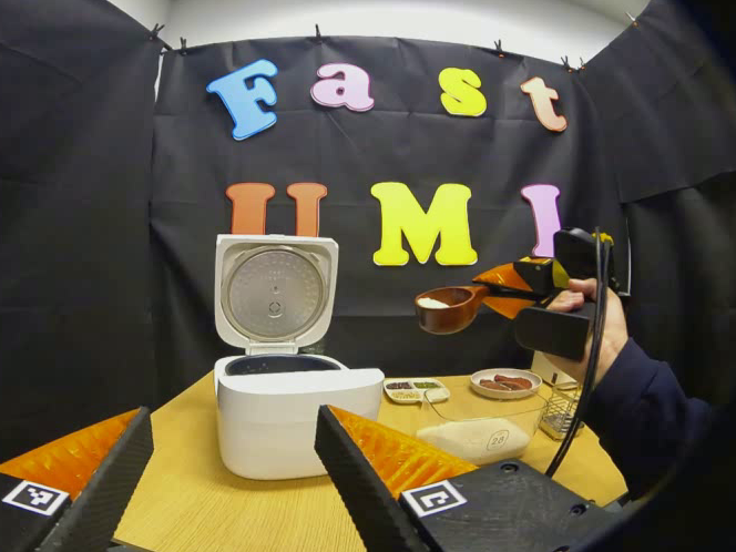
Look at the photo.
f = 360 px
Which one is farther, camera-wise: the point at (161, 367) or the point at (496, 439)? Reply in plain English. -> The point at (161, 367) is the farther one.
If I'm looking through this camera, how far away is the point at (427, 36)? Reply in plain English. -> That's 1.168 m.
What's the camera's distance to the point at (443, 187)? Reply in plain English. -> Estimated at 1.128 m.
How far from the camera would you say the point at (225, 59) is? Reply in plain English. -> Roughly 1.025 m from the viewpoint.
Compute the depth of the point at (125, 111) in camera coordinates. Reply in plain English. -> Looks like 0.803 m.
What distance is the point at (210, 155) from the camera at? Reply in plain English. -> Around 1.022 m.
